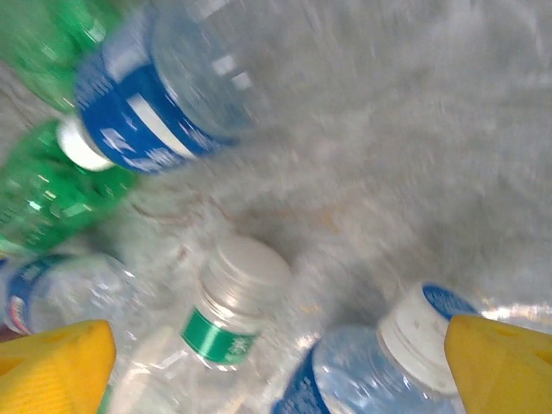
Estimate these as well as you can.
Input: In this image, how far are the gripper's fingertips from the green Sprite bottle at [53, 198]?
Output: About 15.5 centimetres.
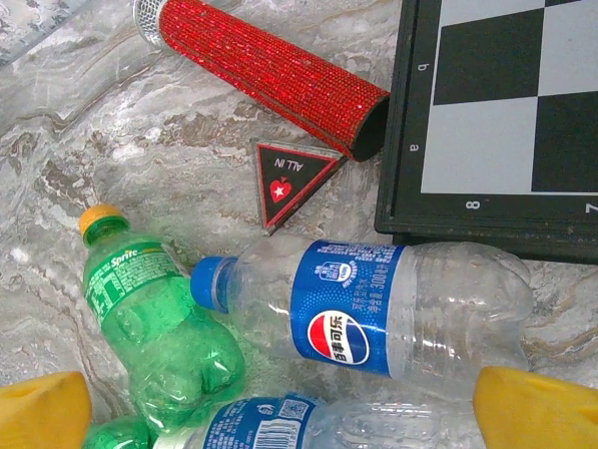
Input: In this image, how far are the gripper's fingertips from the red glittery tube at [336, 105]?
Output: About 15.3 centimetres.
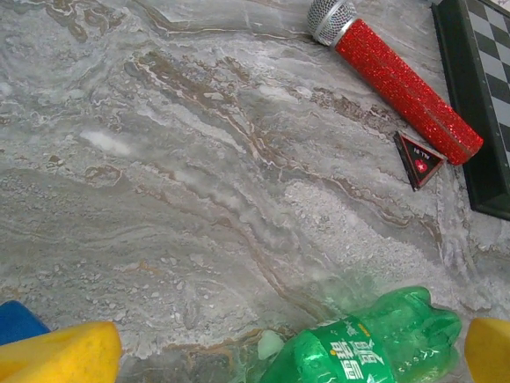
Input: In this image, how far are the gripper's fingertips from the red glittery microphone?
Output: About 33.6 centimetres.
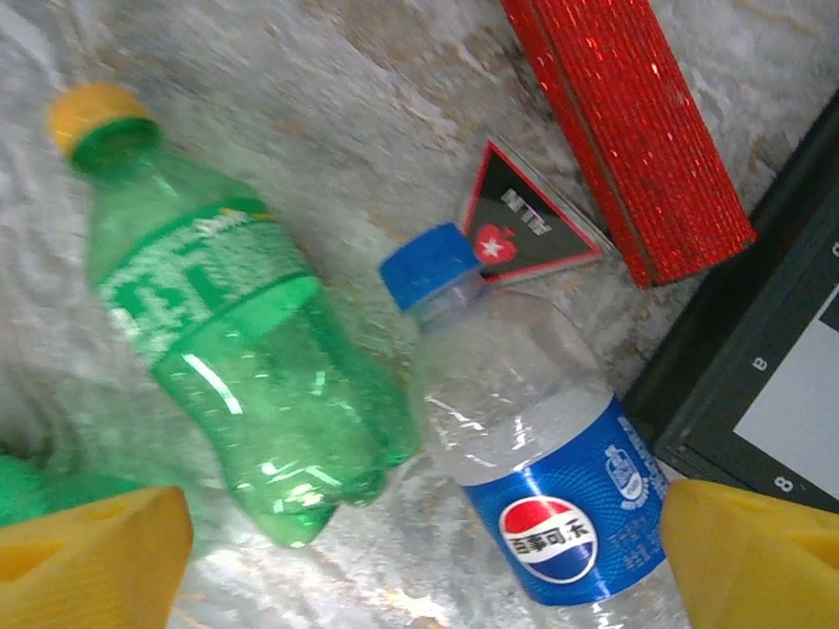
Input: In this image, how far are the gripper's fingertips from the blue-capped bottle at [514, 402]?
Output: About 5.3 centimetres.
